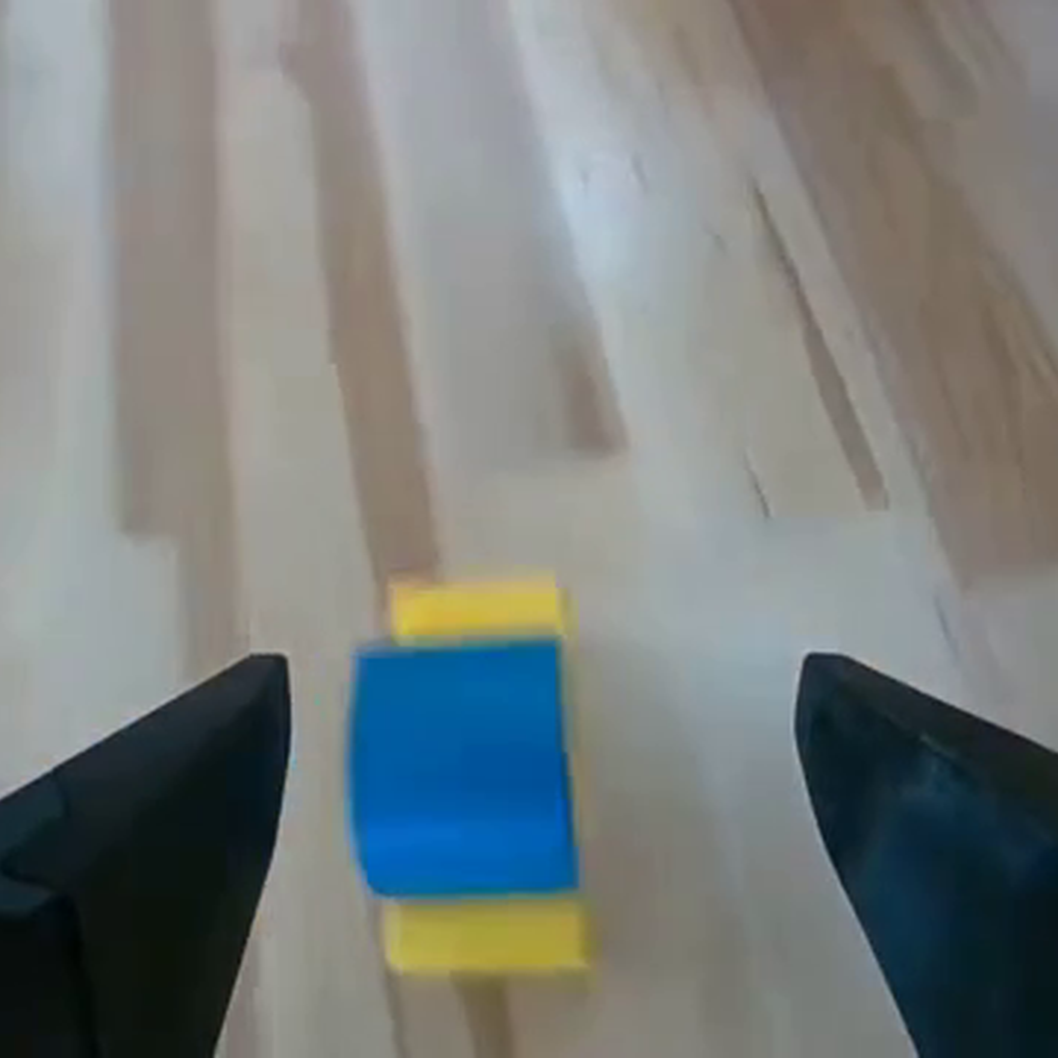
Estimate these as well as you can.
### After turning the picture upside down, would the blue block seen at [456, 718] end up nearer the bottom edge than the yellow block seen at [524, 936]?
yes

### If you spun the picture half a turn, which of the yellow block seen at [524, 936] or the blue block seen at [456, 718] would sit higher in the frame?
the yellow block

